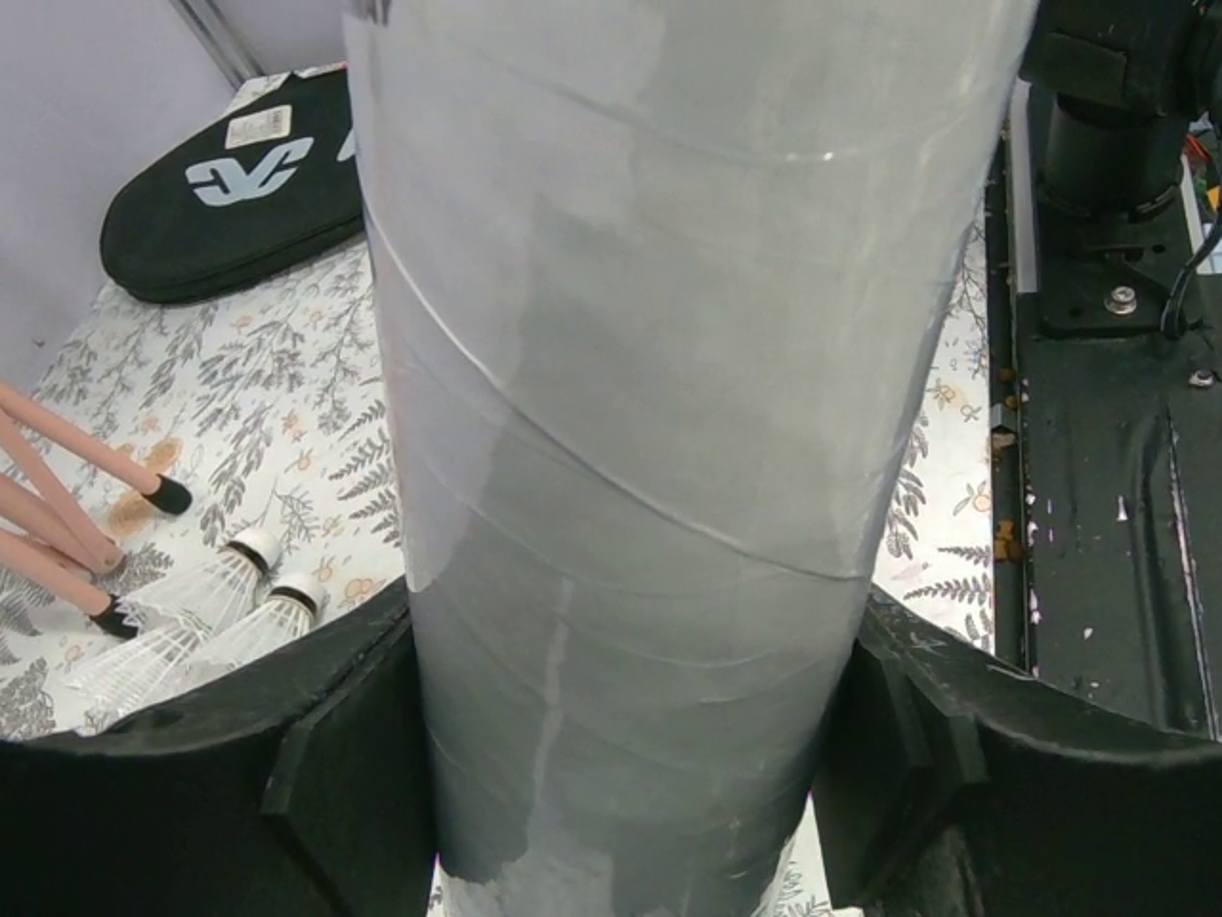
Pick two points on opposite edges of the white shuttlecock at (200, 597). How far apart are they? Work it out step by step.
Real span ~ 9.4 cm
Edge pixels: (141, 629), (280, 554)
Span in the image = sqrt((280 - 141)**2 + (629 - 554)**2) = 158 px
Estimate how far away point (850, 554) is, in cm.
8.2
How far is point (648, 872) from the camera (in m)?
0.098
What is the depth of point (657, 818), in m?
0.092
